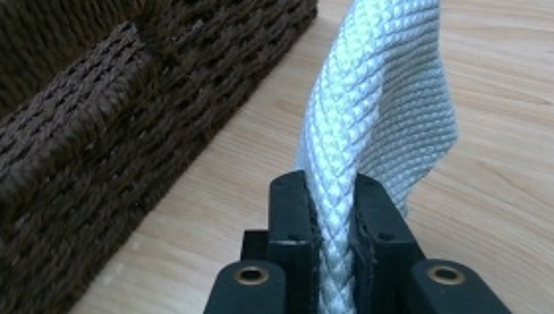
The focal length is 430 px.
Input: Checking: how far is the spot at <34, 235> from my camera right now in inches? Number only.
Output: 6.4
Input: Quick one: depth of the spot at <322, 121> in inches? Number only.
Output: 3.8
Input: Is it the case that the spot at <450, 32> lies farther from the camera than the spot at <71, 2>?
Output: yes
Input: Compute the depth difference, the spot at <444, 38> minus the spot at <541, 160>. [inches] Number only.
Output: 2.8
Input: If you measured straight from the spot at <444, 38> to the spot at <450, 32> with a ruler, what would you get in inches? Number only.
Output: 0.3
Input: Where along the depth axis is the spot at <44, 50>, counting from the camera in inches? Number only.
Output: 5.6
